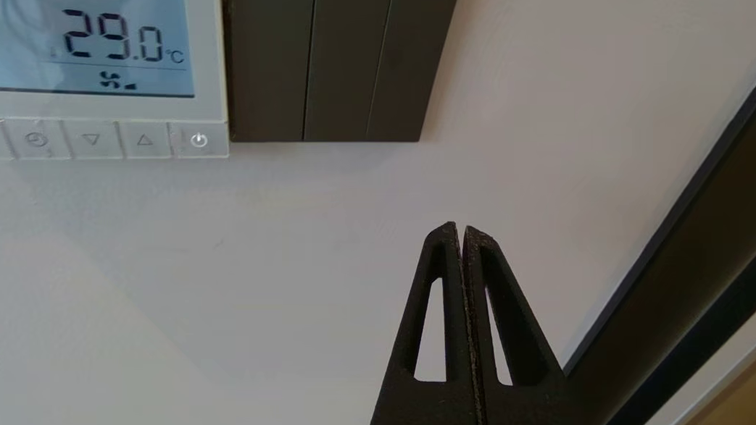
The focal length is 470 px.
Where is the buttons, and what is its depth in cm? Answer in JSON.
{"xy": [90, 140], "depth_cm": 16.4}
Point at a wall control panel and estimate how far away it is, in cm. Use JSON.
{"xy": [90, 69], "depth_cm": 15.0}
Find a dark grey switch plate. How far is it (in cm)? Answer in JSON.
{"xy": [338, 61], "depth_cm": 18.1}
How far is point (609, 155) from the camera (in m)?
0.294
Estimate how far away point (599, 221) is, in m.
0.338
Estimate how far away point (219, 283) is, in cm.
24.8
